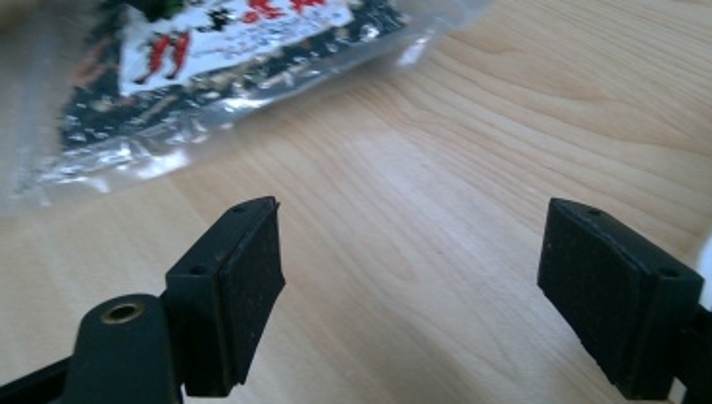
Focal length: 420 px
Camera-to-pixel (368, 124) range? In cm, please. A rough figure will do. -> 20 cm
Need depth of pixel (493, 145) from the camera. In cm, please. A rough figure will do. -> 18 cm
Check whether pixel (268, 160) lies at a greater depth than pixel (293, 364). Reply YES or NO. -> YES
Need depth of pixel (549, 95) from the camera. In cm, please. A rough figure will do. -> 20 cm
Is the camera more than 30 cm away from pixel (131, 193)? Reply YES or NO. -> NO
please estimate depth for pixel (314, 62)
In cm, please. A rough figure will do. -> 21 cm
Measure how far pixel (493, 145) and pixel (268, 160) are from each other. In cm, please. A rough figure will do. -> 10 cm
